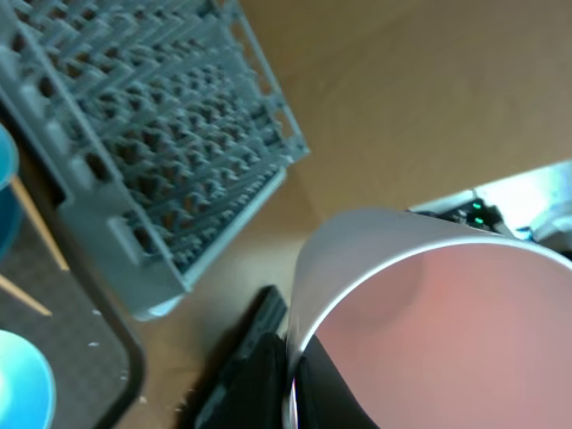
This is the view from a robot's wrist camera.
The surface at (409, 198) has a depth from the camera of 92.1 cm.
Comparing the surface at (176, 300) with the surface at (541, 317), the object at greater depth is the surface at (176, 300).
In camera coordinates, the surface at (339, 175) has a depth of 94.9 cm.
The vector from the surface at (293, 94) to the surface at (409, 198) has a length of 36.6 cm.
